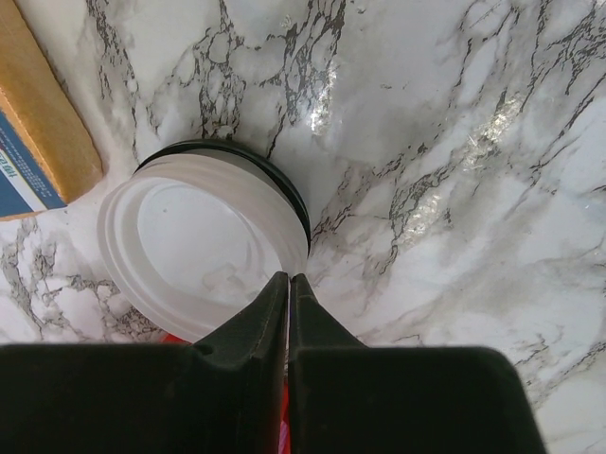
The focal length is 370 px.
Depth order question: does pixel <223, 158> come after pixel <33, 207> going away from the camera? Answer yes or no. no
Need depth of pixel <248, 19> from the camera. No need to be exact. about 0.15 meters
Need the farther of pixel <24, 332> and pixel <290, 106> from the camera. pixel <24, 332>
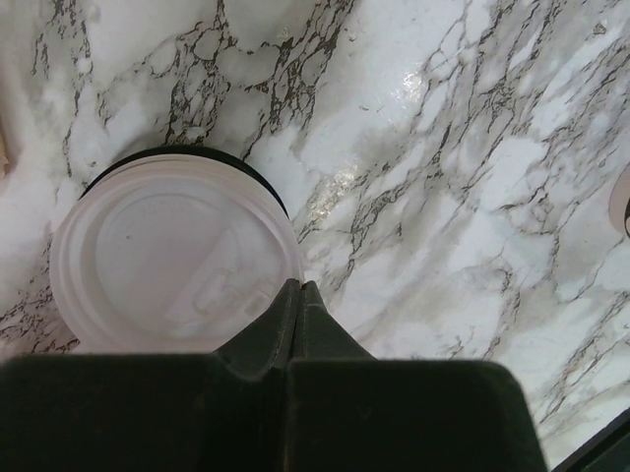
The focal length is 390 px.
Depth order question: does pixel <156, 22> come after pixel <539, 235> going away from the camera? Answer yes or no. no
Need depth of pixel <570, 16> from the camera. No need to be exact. about 0.18 meters
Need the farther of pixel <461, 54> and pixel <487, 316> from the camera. pixel <487, 316>
